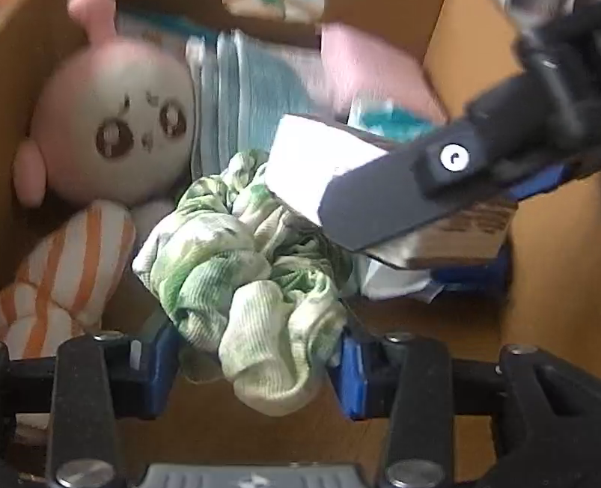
Is the surface at x=365, y=18 nearer the camera than the surface at x=522, y=126 is?
Answer: Nope
Between the surface at x=412, y=121 and the surface at x=10, y=36, what's closest to the camera? Answer in a sentence.
Answer: The surface at x=10, y=36 sits closer.
Are the camera and the surface at x=371, y=95 separated by more than 14 cm?
Answer: Yep
Tell which is farther away: the surface at x=582, y=245 or the surface at x=406, y=290. Answer in a sentence.
Answer: The surface at x=406, y=290 sits farther back.
